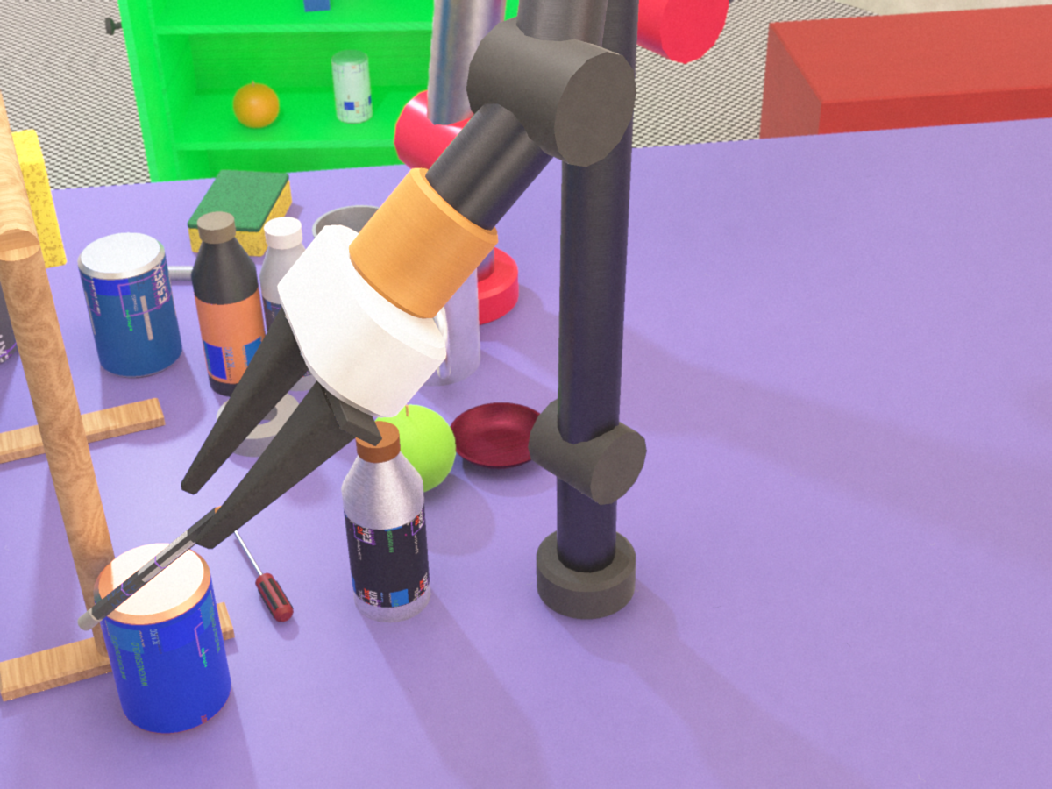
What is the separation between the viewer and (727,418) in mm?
1267

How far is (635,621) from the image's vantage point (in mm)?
1074

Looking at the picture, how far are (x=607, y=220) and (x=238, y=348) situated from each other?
47.9 centimetres

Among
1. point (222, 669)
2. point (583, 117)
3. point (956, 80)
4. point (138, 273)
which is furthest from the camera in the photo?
point (956, 80)

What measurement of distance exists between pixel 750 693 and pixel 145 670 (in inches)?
15.80

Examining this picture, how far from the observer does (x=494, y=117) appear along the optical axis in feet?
2.308

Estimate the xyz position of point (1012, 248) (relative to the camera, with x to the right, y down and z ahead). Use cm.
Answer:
(48.3, -14.5, 148.3)

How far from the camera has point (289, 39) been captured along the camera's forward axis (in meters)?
2.873

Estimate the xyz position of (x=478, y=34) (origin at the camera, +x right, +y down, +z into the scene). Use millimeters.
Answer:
(-40, -300, 1248)

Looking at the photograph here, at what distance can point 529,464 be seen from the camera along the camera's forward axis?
4.007 ft

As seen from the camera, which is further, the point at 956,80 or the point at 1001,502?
the point at 956,80

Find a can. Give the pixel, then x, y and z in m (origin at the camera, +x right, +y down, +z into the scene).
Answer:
[131, 304], at (-0.337, -0.077, 1.278)

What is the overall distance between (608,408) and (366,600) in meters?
0.234

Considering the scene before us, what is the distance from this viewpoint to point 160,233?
1.532m

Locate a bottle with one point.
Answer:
(226, 302)

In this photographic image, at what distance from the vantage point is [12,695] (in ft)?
3.346

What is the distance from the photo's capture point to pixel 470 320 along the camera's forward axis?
1.292 meters

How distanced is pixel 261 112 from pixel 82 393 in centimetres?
152.5

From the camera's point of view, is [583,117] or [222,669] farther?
[222,669]
